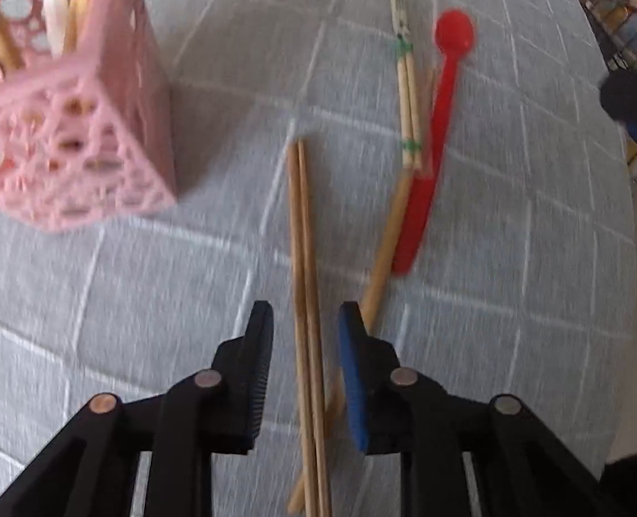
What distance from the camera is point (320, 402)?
0.14m

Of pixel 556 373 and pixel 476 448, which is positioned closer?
pixel 476 448

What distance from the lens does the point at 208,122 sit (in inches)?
5.83

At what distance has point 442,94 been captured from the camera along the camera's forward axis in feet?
0.56

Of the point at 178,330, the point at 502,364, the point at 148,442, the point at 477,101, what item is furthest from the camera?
the point at 477,101

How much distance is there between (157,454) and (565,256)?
0.733 feet

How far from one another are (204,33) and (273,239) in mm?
123

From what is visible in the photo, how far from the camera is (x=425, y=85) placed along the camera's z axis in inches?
6.80

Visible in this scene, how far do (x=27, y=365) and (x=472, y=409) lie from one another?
7.06 inches

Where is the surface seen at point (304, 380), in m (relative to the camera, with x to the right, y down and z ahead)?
(-0.006, 0.050, 0.136)

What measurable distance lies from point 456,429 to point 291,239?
0.333 ft

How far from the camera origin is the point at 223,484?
0.13 meters

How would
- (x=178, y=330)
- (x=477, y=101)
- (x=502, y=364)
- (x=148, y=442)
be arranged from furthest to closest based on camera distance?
1. (x=477, y=101)
2. (x=502, y=364)
3. (x=178, y=330)
4. (x=148, y=442)

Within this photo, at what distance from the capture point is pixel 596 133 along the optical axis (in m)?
0.20

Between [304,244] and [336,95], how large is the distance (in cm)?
8.0

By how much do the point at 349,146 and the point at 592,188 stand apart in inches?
7.49

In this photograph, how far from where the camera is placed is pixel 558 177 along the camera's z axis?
18.5 centimetres

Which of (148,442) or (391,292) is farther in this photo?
(391,292)

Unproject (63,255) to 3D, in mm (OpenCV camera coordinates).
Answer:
(-115, 1, 127)

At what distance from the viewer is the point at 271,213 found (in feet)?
0.48

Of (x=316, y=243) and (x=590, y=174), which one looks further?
(x=590, y=174)

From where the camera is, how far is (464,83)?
181 millimetres

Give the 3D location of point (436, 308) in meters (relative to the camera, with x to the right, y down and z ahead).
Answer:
(0.055, 0.024, 0.155)
